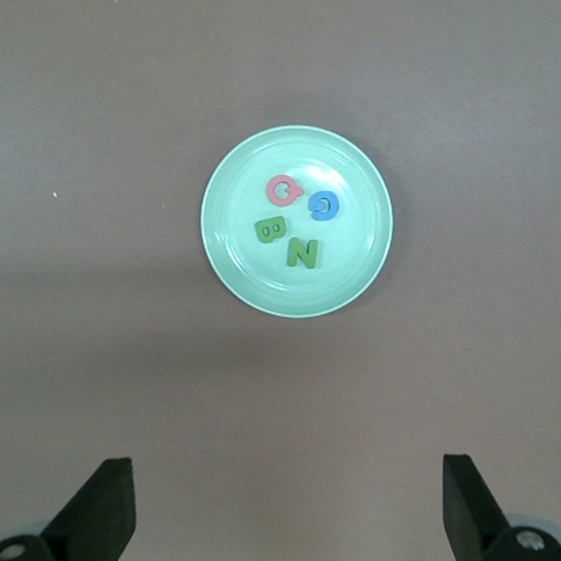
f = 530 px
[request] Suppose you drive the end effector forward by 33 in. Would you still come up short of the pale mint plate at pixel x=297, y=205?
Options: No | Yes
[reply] No
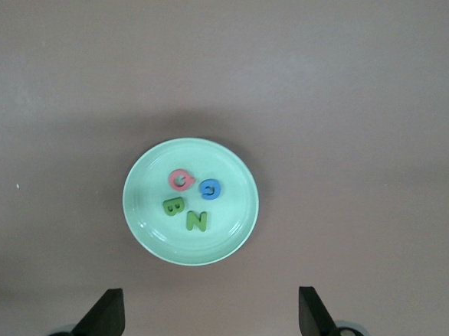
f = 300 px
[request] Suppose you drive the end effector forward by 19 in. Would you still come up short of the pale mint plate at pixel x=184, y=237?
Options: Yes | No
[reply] No
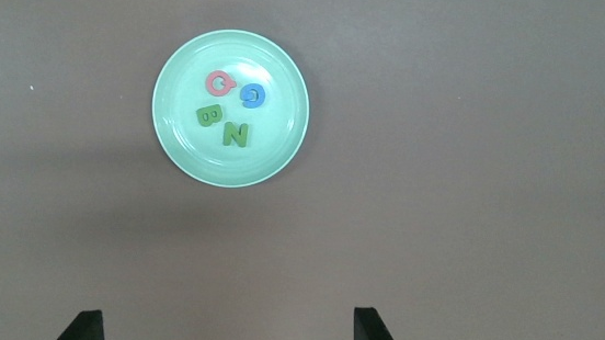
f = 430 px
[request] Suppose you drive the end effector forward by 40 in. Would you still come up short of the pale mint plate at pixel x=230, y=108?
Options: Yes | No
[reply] No
